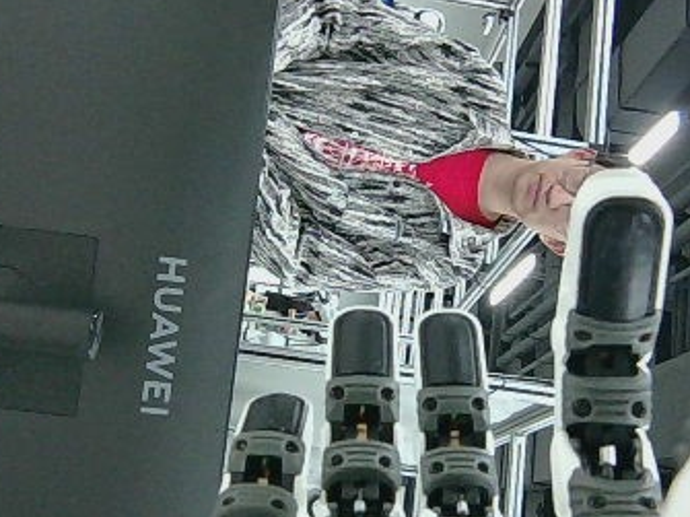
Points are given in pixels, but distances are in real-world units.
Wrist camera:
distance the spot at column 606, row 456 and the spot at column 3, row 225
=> 21.0 in
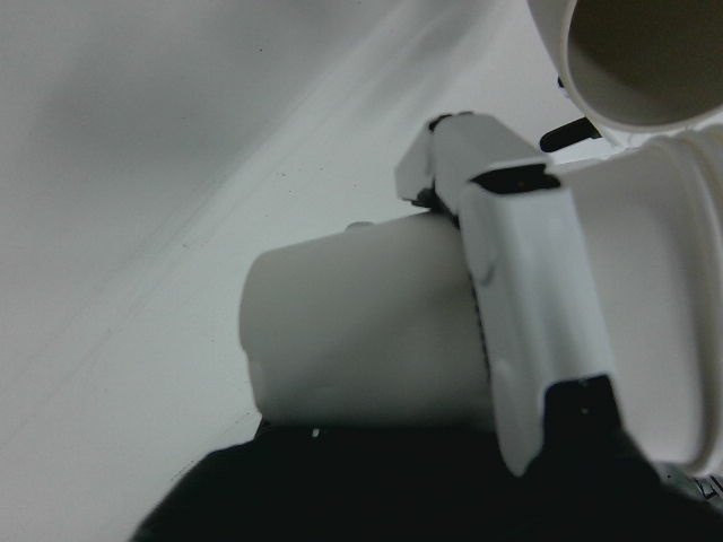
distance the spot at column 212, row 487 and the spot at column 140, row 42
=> 10.7 in
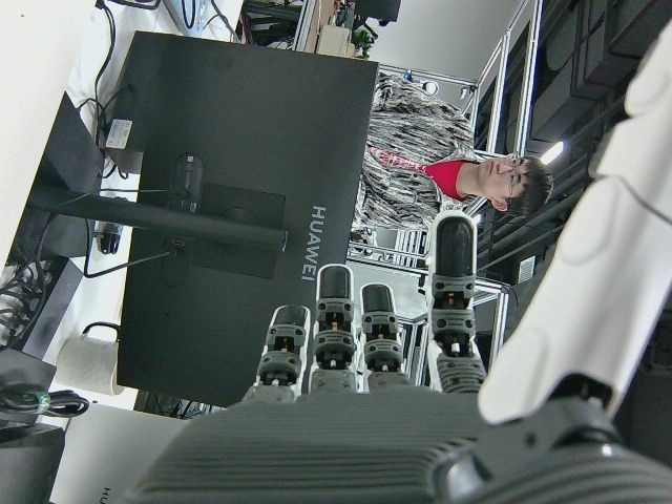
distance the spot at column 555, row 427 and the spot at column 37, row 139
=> 22.3 in
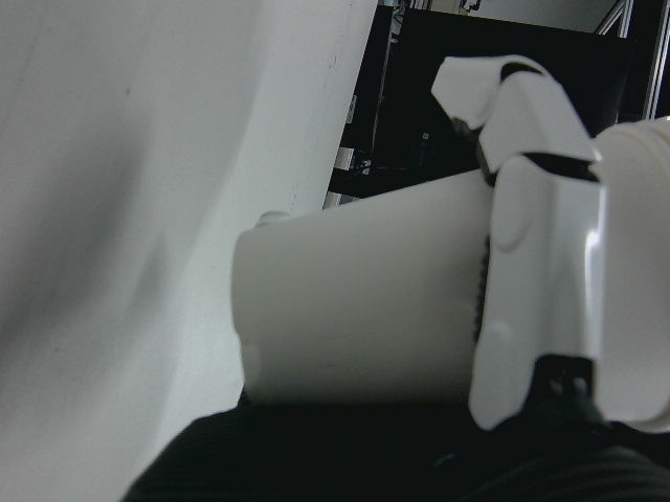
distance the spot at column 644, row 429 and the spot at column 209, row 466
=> 3.5 in
